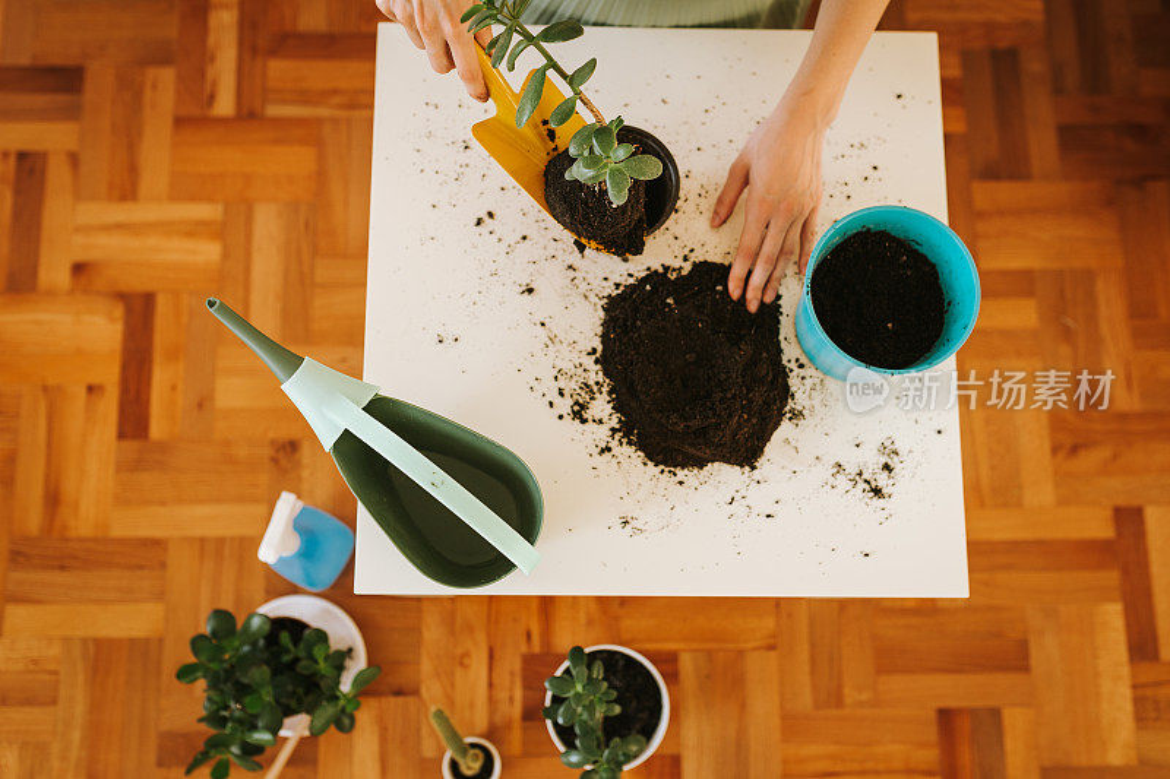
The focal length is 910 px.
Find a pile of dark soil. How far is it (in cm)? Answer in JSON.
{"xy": [693, 369], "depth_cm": 82.1}
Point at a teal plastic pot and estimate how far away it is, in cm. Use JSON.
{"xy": [935, 252], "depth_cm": 77.5}
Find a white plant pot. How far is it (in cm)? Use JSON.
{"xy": [331, 629], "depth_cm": 121.3}
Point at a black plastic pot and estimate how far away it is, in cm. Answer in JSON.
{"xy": [660, 184], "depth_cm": 79.8}
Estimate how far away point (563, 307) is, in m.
0.84
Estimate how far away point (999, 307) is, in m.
1.33
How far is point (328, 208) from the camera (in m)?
1.35
